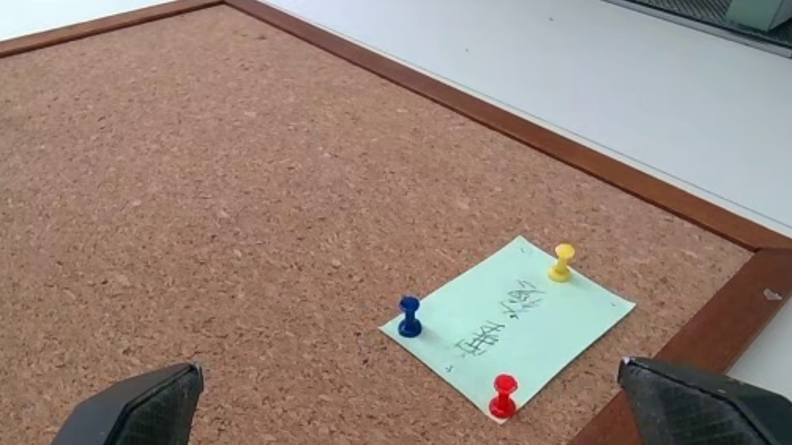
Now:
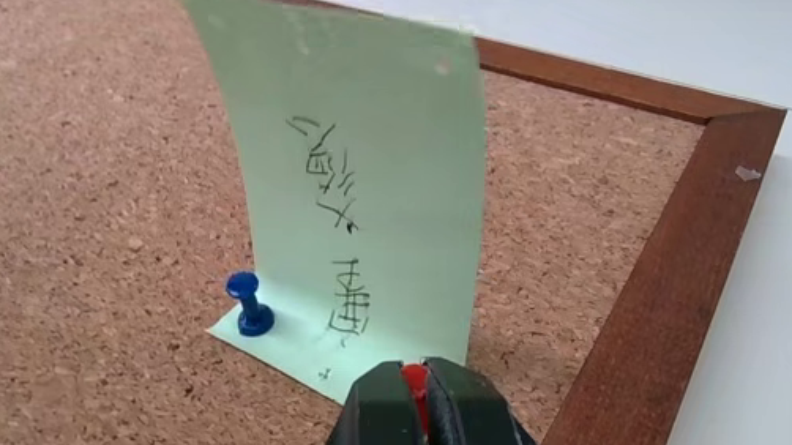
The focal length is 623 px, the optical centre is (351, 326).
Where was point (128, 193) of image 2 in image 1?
[332, 227]
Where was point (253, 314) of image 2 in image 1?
[410, 324]
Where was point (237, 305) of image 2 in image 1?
[400, 315]
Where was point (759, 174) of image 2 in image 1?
[781, 297]
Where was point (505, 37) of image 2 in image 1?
[621, 148]
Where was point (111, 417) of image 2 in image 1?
[318, 366]
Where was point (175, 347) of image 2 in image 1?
[358, 334]
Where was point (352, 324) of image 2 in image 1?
[473, 349]
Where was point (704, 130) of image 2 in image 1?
[752, 256]
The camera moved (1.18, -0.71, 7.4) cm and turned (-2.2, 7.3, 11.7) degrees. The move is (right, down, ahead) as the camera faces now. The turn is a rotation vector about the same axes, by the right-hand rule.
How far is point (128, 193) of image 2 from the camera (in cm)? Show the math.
Match in image 1: (332, 227)
Lens distortion: small
With the camera's turn undone = (332, 227) rotated by (2.2, -7.3, -11.7) degrees = (229, 215)
Parallax in x = 229 − 128 = 101 px
Pixels from centre = 229 − 351 = -122 px
Depth = (focal length × move right − pixels from centre × move ahead) / parallax = (623 × 1.18 − (-122) × 7.4) / 101 = (735.14 − (-902.8)) / 101 = 1637.94 / 101 = 16.2 cm
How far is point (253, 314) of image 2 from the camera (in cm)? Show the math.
Match in image 1: (410, 324)
Lens distortion: small
With the camera's turn undone = (410, 324) rotated by (2.2, -7.3, -11.7) degrees = (327, 296)
Parallax in x = 327 − 253 = 74 px
Pixels from centre = 327 − 351 = -24 px
Depth = (focal length × move right − pixels from centre × move ahead) / parallax = (623 × 1.18 − (-24) × 7.4) / 74 = (735.14 − (-177.6)) / 74 = 912.74 / 74 = 12.3 cm
